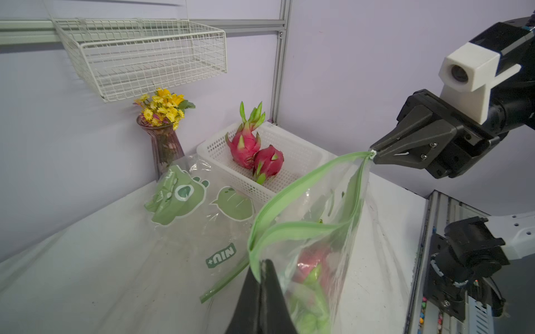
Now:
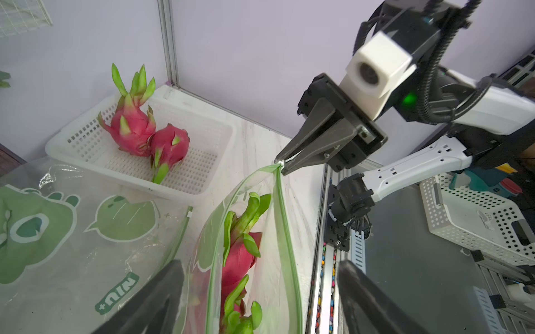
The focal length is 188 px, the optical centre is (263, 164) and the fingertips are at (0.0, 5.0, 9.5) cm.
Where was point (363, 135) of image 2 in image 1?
[467, 137]
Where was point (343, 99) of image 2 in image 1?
[444, 106]
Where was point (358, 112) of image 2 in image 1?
[461, 118]
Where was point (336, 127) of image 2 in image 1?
[433, 126]
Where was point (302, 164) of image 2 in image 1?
[394, 155]
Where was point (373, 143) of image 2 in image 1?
[480, 143]
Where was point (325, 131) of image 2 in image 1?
[420, 129]
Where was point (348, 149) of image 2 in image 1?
[449, 152]
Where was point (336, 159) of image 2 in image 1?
[436, 163]
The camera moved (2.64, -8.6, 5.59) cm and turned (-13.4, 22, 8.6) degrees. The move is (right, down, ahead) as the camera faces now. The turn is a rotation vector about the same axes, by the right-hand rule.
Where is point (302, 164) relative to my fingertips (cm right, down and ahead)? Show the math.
Match in image 1: (394, 155)
Lens distortion: small
With the camera's turn undone = (394, 155) rotated by (13.4, -22, -8.6) degrees = (304, 102)
Disparity in y = 102 - 164 = -62 px
Pixels from centre = 102 - 164 = -62 px
Depth = (focal length · move down - pixels from centre · move ahead) / disparity = (188 · (-8.6) - (-62) · 5.59) / (-62) = (-1616.8 - (-346.58)) / (-62) = -1270.22 / (-62) = 20.5 cm
Right of the camera = (x - centre x) · depth / focal length = (302 - 263) · 20.5 / 188 = 4.3 cm
Down from the camera = (y - centre y) · depth / focal length = (164 - 164) · 20.5 / 188 = 0.0 cm
From the fingertips = (right, down, depth) - fingertips = (4.3, 0.0, 20.5) - (0.0, 5.0, 9.5) = (4.3, -5.0, 11.0) cm
Between the fingers? no
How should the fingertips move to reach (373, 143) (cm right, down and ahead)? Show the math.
Match in image 1: (480, 143)
Lens distortion: small
With the camera's turn undone = (480, 143) rotated by (13.4, -22, -8.6) degrees = (360, 87)
Disparity in y = 87 - 143 = -56 px
Pixels from centre = 87 - 164 = -77 px
Depth = (focal length · move down - pixels from centre · move ahead) / disparity = (188 · (-8.6) - (-77) · 5.59) / (-56) = (-1616.8 - (-430.43)) / (-56) = -1186.37 / (-56) = 21.2 cm
Right of the camera = (x - centre x) · depth / focal length = (373 - 263) · 21.2 / 188 = 12.4 cm
Down from the camera = (y - centre y) · depth / focal length = (143 - 164) · 21.2 / 188 = -2.4 cm
From the fingertips = (right, down, depth) - fingertips = (12.4, -2.4, 21.2) - (0.0, 5.0, 9.5) = (12.4, -7.4, 11.7) cm
Between the fingers? no
